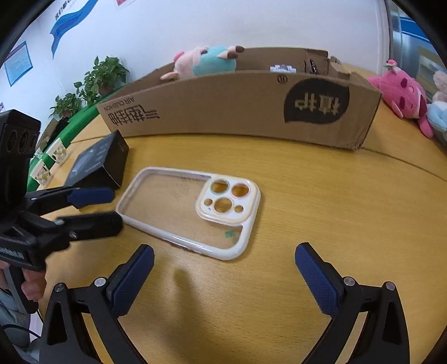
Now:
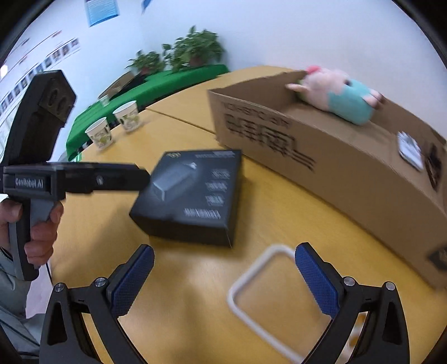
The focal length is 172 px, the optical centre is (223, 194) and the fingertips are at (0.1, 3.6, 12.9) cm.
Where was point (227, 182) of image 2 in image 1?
[106, 147]
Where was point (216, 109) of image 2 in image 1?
[104, 114]
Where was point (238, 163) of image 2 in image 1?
[115, 138]
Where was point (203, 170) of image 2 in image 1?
[96, 149]
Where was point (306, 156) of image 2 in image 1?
[150, 111]
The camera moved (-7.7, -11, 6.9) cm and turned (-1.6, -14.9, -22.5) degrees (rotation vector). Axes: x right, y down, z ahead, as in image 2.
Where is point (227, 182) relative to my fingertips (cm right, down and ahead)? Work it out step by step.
In image 1: (106, 147)
Lens distortion: too large to triangulate
Depth ≈ 16.0 cm
Right of the camera = (x − centre x) × depth ÷ focal length = (227 − 223) × 16.0 ÷ 172 = 0.4 cm
Down from the camera = (y − centre y) × depth ÷ focal length = (182 − 194) × 16.0 ÷ 172 = -1.1 cm
From the fingertips = (right, down, depth) − fingertips = (0.4, -1.1, 16.0) − (0.1, 3.6, 12.9) = (0.3, -4.7, 3.1) cm
Is that point where the fingertips would close? no
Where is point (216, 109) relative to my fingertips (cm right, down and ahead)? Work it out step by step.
In image 1: (104, 114)
Lens distortion: too large to triangulate
Depth ≈ 21.6 cm
Right of the camera ≈ -1.0 cm
Down from the camera ≈ -11.6 cm
From the fingertips = (right, down, depth) − fingertips = (-1.0, -11.6, 21.6) − (0.1, 3.6, 12.9) = (-1.1, -15.2, 8.7) cm
Is that point where the fingertips would close? no
